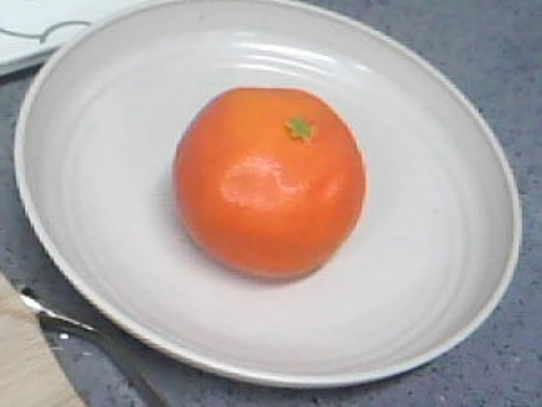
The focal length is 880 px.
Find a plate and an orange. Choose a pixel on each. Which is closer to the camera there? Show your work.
Plate: at (420, 274), depth ≈ 36.1 cm
Orange: at (269, 162), depth ≈ 30.4 cm
Compare the depths: 30.4 < 36.1
Answer: orange
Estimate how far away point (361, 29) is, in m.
0.405
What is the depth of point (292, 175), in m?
0.305
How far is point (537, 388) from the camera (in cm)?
34.4
